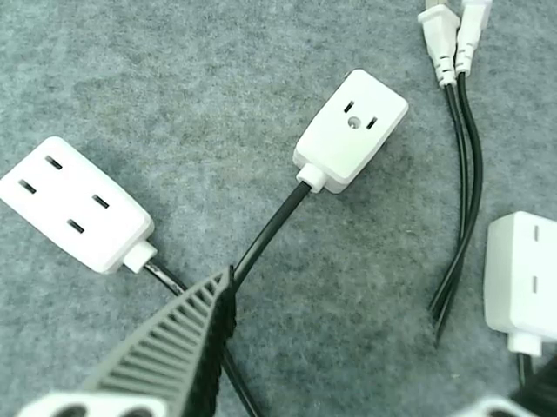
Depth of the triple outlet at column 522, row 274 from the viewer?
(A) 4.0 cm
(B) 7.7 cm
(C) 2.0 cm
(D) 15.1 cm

D

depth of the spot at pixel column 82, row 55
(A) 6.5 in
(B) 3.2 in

A

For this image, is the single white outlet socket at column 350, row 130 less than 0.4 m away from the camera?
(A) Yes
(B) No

A

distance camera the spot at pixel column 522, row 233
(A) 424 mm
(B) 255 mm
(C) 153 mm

C

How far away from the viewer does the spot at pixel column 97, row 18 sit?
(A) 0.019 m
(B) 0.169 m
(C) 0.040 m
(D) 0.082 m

B

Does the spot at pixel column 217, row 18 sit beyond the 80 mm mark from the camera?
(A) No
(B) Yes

B

